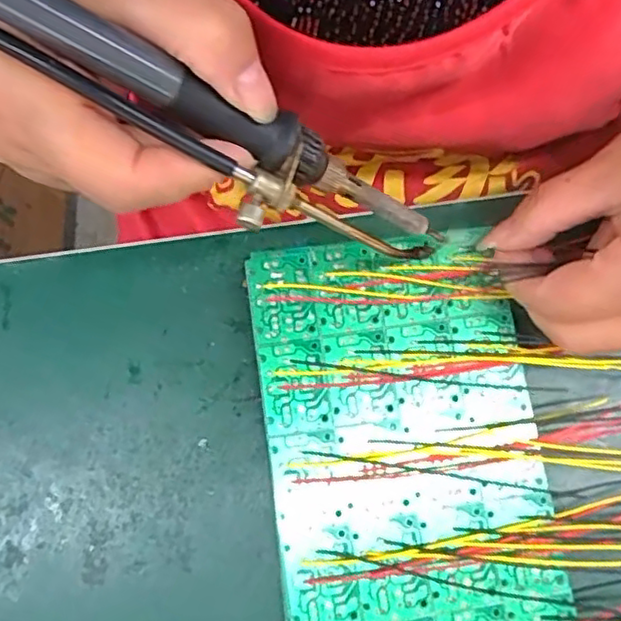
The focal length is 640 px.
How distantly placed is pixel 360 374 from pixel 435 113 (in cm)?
10.8

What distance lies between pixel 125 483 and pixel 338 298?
0.118 m

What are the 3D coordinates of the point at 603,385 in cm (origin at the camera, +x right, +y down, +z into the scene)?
(12.8, 3.2, 28.3)

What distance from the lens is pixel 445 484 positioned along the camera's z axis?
251mm

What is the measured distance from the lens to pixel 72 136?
16.7 centimetres

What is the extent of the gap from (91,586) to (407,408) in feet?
0.482

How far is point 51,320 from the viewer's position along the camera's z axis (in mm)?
288

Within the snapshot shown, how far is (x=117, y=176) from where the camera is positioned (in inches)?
6.71

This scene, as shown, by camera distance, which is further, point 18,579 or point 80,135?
point 18,579

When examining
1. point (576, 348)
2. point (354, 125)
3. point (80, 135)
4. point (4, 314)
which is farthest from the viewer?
point (4, 314)

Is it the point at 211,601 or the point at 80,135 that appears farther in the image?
the point at 211,601

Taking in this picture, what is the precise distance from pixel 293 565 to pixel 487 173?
21.0cm

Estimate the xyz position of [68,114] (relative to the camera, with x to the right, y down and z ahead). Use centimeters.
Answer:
(-6.3, -5.2, 16.7)

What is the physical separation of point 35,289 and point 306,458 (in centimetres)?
14.4

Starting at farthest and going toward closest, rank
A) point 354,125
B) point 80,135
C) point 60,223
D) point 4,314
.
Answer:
point 60,223 → point 4,314 → point 354,125 → point 80,135

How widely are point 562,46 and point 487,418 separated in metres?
0.141

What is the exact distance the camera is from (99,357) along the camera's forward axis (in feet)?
0.935

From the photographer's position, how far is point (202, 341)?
0.287m

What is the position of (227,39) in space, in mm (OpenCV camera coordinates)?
(-22, -73, 169)

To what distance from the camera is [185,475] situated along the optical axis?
0.909 feet

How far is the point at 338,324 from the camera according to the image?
0.259 m

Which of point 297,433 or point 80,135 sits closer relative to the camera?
point 80,135

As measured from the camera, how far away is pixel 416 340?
0.259 m
